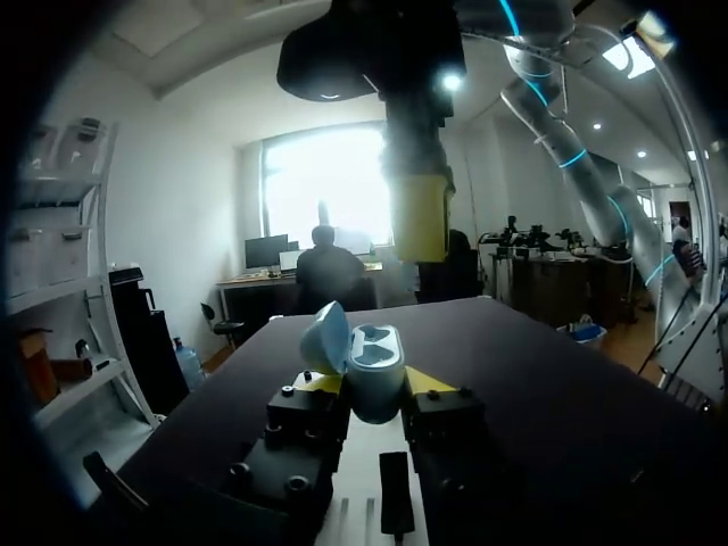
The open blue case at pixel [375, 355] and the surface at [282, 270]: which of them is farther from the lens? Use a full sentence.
Checking the open blue case at pixel [375, 355] against the surface at [282, 270], the farther from the camera turns out to be the surface at [282, 270].
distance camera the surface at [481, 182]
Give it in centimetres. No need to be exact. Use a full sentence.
The camera is separated from the surface at [481, 182] by 266 cm.
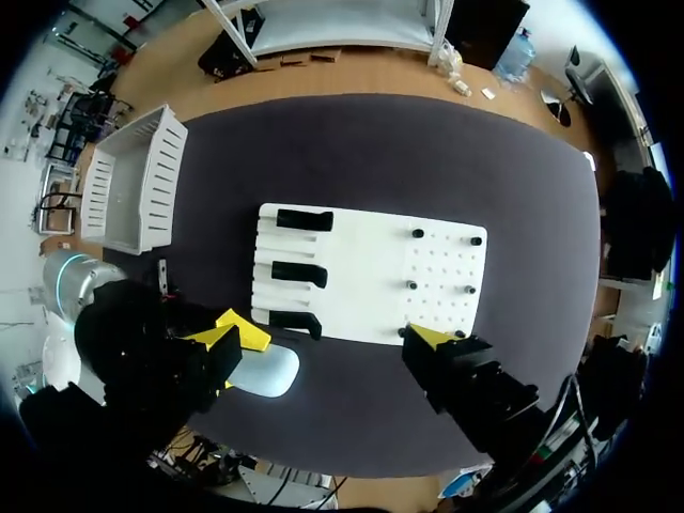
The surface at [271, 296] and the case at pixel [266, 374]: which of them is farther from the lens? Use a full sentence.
Checking the surface at [271, 296] against the case at pixel [266, 374], the farther from the camera turns out to be the surface at [271, 296].
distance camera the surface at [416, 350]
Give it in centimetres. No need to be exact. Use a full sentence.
The camera is separated from the surface at [416, 350] by 9 cm.
